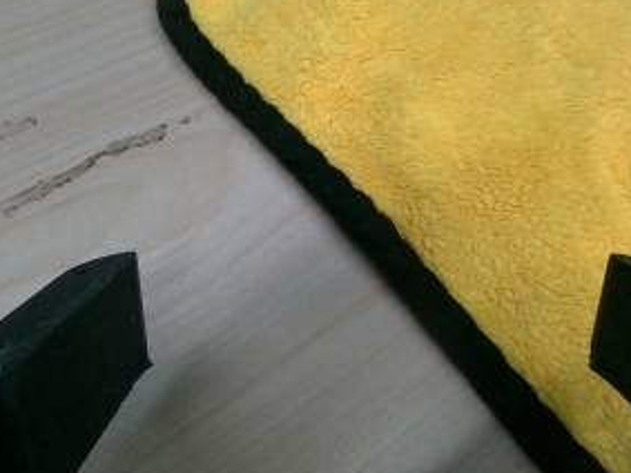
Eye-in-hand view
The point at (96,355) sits 2.9 inches from the camera.
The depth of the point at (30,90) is 5.7 inches.
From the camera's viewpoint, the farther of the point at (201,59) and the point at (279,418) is the point at (201,59).
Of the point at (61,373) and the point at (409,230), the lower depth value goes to the point at (61,373).
